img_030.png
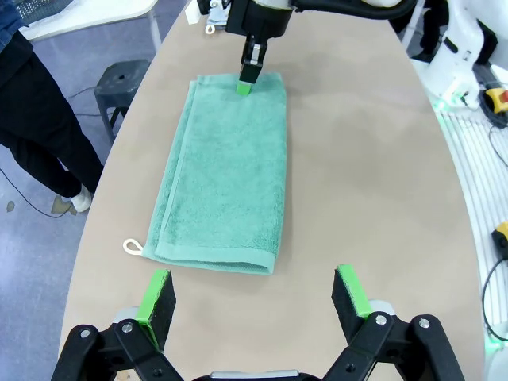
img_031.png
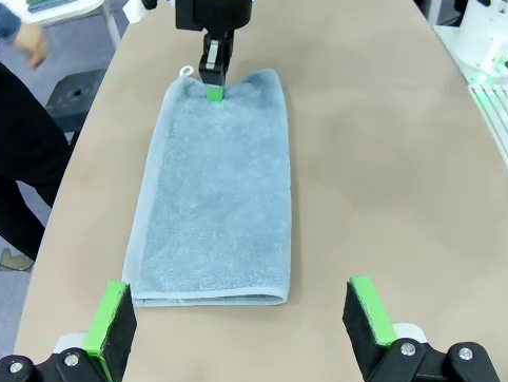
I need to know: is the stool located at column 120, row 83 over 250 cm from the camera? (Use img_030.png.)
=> no
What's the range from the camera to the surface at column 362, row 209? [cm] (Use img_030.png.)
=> 38.9
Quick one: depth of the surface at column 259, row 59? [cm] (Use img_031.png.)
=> 59.1
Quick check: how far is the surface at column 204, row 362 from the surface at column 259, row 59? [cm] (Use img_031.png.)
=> 45.7
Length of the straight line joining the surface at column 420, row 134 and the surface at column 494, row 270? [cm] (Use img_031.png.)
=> 20.6
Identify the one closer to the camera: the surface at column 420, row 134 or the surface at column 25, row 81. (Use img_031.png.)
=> surface at column 420, row 134
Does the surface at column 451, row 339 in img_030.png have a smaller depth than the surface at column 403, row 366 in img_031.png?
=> no
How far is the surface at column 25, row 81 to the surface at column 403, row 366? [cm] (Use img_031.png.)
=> 274.7
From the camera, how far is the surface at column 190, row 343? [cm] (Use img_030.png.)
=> 30.3
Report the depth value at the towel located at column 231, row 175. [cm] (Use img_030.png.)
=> 41.1
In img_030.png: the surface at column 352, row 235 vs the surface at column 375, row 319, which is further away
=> surface at column 352, row 235
